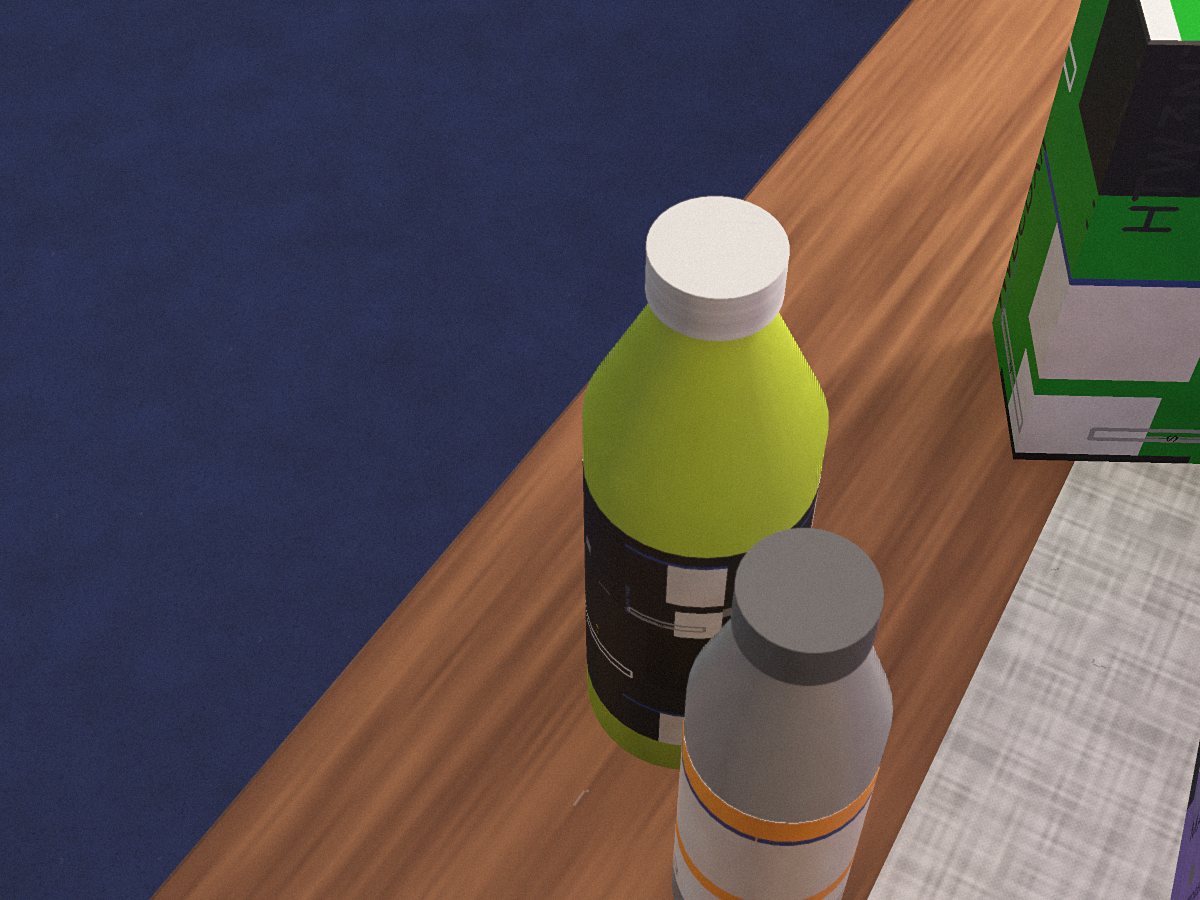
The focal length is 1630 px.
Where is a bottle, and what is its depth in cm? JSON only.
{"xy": [783, 726], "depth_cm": 34.1}
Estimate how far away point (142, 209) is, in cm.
158.5
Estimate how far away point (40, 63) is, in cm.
172.0
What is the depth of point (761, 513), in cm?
37.3
